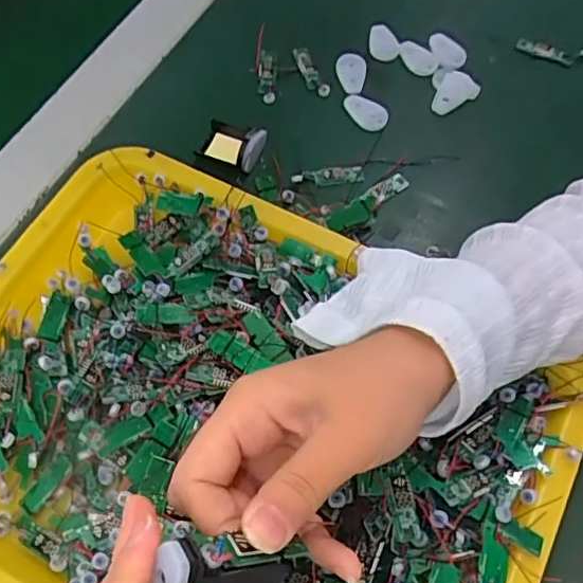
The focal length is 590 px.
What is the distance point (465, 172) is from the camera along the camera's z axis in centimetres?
45.0

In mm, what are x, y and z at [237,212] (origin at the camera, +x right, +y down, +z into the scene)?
(-33, -47, 366)

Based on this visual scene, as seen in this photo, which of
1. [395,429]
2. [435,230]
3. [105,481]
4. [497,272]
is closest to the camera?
[395,429]

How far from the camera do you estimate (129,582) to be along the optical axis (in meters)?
0.15

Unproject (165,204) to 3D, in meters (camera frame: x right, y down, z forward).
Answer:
(-0.079, -0.053, 0.373)

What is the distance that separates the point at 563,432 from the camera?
311 millimetres

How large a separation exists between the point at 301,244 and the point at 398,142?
134 millimetres

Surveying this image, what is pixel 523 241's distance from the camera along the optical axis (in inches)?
11.41

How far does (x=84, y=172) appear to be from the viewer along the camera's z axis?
1.232 feet

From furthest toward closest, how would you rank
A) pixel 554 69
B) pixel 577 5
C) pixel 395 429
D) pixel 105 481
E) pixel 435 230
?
1. pixel 577 5
2. pixel 554 69
3. pixel 435 230
4. pixel 105 481
5. pixel 395 429

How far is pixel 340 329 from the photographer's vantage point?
0.922 ft

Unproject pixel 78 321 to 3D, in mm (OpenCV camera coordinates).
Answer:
(-121, 17, 331)

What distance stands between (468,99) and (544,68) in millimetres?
79

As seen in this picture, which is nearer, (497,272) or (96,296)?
(497,272)

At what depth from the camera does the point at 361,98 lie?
458mm

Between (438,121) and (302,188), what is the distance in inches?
4.73

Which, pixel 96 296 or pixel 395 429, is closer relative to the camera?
pixel 395 429

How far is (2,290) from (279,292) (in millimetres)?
159

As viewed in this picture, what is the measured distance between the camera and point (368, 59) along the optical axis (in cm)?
49.0

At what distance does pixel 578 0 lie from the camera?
1.998ft

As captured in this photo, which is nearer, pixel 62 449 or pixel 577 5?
pixel 62 449

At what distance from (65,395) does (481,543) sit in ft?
0.73

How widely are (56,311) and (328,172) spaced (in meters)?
0.20
